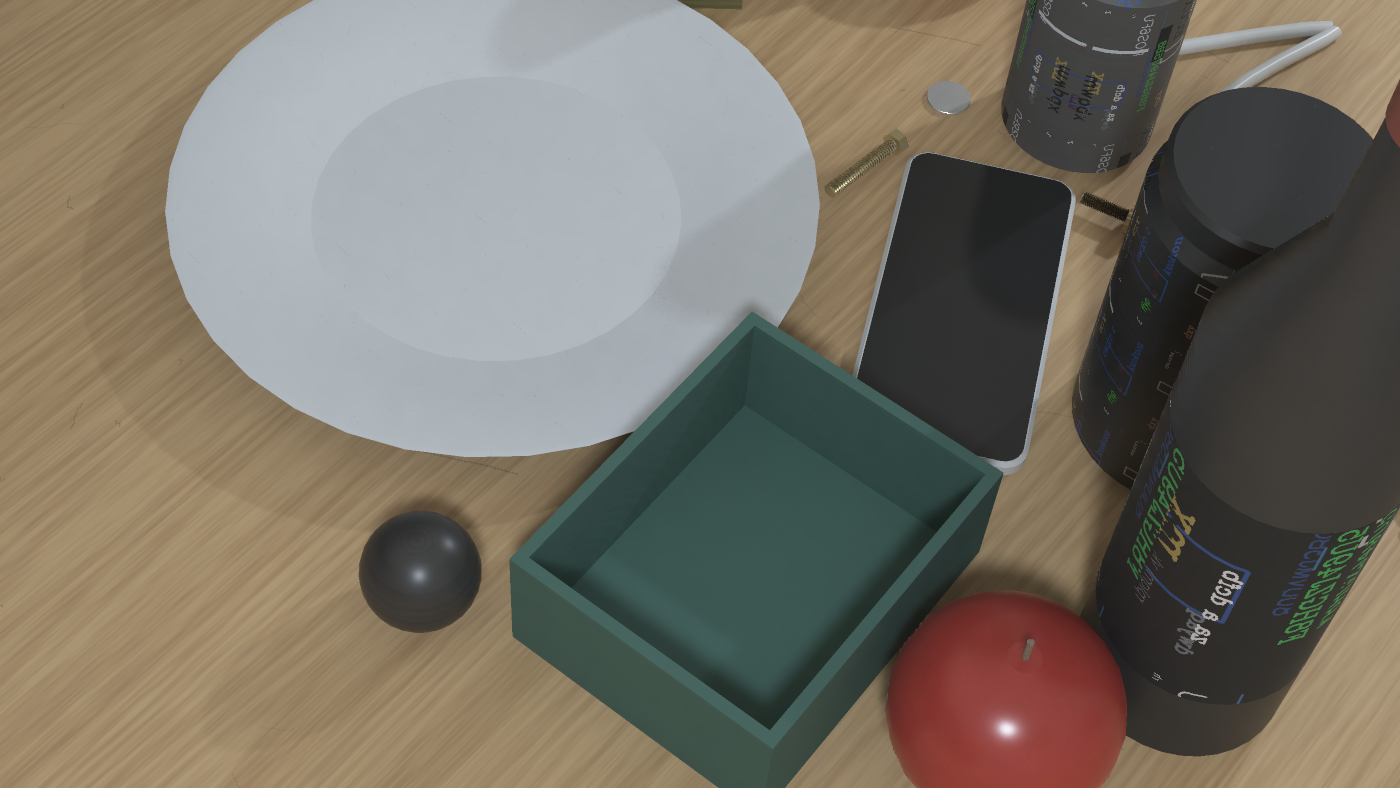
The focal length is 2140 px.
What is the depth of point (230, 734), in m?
0.732
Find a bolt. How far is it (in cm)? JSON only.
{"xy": [857, 170], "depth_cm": 88.5}
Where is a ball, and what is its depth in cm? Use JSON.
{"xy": [420, 571], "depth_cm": 72.7}
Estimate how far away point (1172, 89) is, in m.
0.930
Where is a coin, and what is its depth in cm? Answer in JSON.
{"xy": [948, 98], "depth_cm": 91.7}
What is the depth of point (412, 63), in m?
0.905
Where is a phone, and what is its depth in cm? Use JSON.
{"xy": [968, 301], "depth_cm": 84.7}
